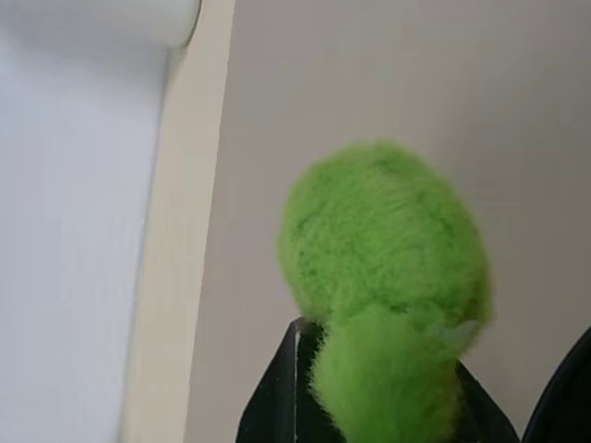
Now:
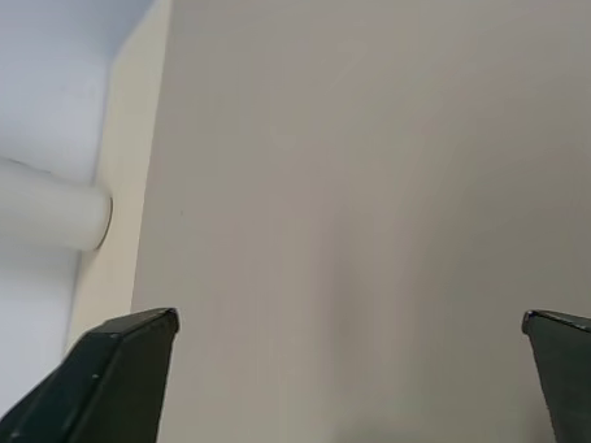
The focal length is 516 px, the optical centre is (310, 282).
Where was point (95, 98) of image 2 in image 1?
out of view
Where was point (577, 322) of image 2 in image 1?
on the gripper
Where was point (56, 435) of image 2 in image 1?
on the gripper
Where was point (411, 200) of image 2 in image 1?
out of view
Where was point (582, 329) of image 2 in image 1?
on the gripper
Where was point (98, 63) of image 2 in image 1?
out of view
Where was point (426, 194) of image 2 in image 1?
out of view
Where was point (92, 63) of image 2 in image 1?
out of view
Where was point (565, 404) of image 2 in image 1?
on the gripper
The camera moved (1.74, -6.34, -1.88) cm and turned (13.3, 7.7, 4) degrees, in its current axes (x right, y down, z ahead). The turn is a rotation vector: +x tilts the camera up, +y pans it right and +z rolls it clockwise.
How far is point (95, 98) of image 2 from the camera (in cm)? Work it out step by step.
Match in image 1: out of view, so can't triangulate
Depth: about 74.8 cm
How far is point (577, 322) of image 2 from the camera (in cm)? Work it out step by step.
Match in image 1: it moves with the camera, so can't triangulate
Depth: about 8.9 cm
